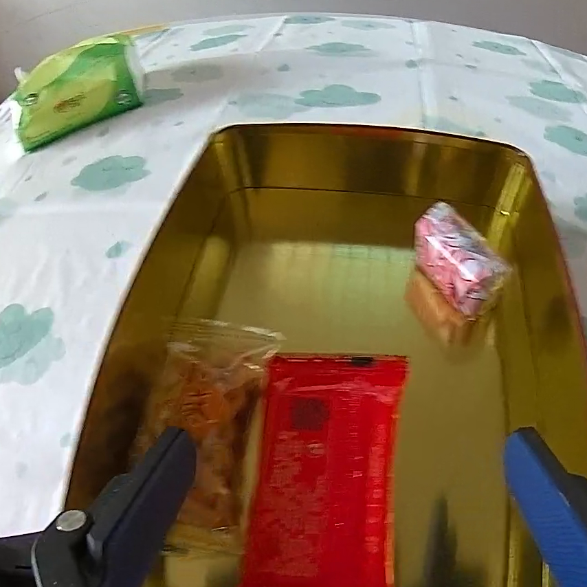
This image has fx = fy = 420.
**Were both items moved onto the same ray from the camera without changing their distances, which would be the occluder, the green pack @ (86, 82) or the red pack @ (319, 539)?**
The red pack.

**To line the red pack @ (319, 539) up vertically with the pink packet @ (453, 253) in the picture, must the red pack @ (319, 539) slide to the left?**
No.

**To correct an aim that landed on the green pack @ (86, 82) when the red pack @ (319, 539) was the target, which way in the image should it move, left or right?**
Right.

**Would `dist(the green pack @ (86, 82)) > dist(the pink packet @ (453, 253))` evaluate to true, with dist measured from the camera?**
Yes.

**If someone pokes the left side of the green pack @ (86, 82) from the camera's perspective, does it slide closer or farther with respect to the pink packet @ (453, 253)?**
Closer.

